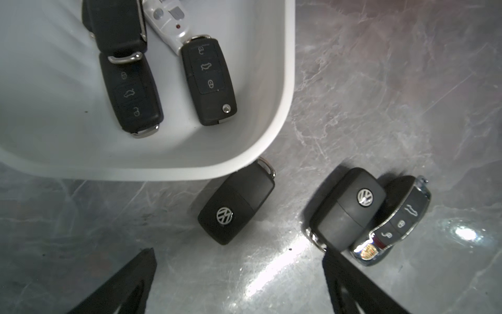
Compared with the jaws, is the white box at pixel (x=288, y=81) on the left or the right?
Right

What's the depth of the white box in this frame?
Approximately 3.5 inches

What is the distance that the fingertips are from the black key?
Approximately 1.6 inches

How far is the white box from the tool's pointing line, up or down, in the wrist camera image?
Up 3.2 inches

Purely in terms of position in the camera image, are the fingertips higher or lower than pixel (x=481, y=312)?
Higher

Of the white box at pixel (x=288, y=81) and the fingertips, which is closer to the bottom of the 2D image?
The fingertips

